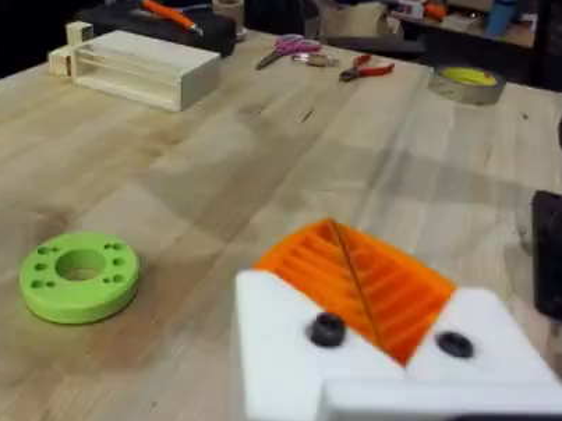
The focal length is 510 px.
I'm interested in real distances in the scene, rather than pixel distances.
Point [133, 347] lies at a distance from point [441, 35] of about 75.4 inches.
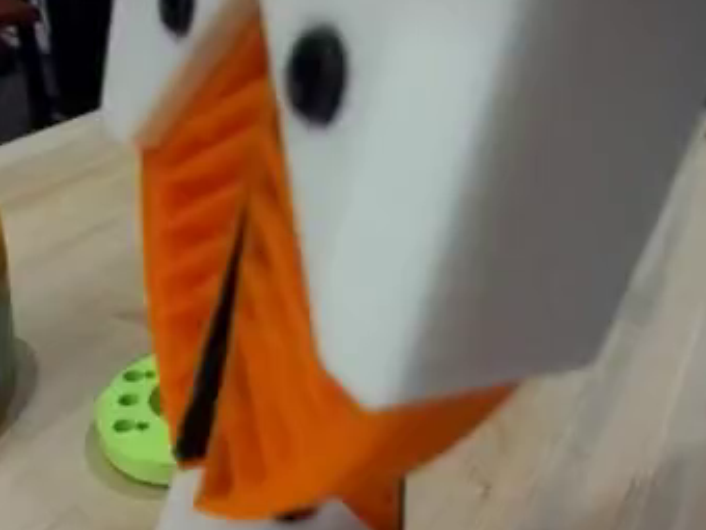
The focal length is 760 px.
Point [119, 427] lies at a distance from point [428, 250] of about 13.0 inches.
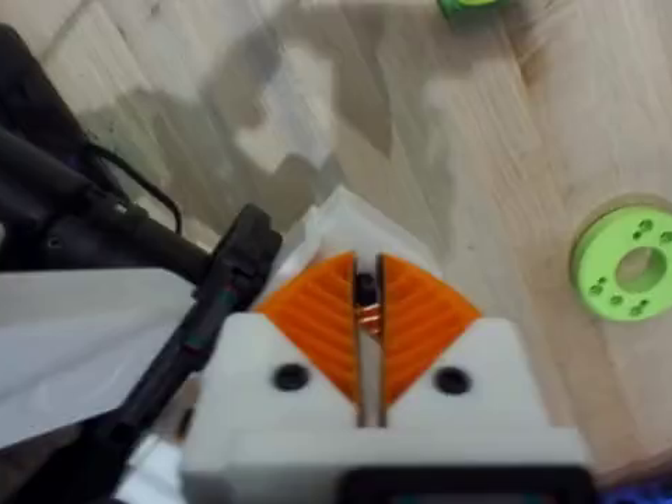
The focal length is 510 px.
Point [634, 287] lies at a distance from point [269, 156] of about 11.4 inches.
